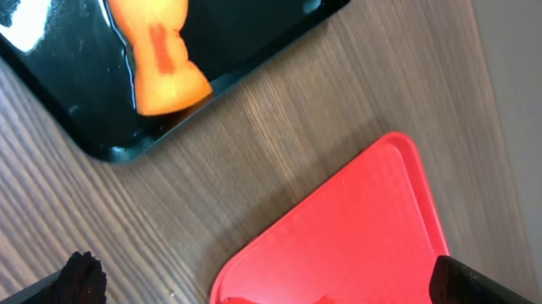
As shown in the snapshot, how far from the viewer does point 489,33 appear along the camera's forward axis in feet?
1.531

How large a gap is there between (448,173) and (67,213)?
1.511ft

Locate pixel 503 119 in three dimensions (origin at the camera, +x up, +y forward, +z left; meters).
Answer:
(0.052, 0.519, -0.367)

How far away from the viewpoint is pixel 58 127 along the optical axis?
0.228 m

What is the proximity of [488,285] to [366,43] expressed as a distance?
337 mm

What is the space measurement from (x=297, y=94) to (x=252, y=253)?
6.33 inches

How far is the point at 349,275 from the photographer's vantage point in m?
0.380

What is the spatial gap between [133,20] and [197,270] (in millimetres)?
206

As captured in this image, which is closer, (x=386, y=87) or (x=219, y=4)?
(x=219, y=4)

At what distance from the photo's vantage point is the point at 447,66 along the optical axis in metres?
0.446

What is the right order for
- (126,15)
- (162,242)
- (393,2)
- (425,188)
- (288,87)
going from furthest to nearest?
1. (425,188)
2. (393,2)
3. (288,87)
4. (162,242)
5. (126,15)

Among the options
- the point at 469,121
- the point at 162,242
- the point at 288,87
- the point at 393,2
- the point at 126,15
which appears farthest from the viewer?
the point at 469,121

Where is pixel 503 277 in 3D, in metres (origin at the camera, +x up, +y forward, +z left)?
(-0.222, 0.577, -0.413)

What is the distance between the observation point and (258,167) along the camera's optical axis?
0.312 m

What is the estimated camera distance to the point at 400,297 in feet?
1.409

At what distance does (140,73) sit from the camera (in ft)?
0.744

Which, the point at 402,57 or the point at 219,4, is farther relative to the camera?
the point at 402,57

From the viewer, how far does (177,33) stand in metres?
0.229

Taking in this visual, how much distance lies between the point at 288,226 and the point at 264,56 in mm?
166

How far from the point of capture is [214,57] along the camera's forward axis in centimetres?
28.0

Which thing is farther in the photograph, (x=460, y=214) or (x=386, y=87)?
(x=460, y=214)

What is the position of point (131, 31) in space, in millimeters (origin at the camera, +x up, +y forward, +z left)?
(80, 220, 93)

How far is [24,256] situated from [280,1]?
29.1 centimetres
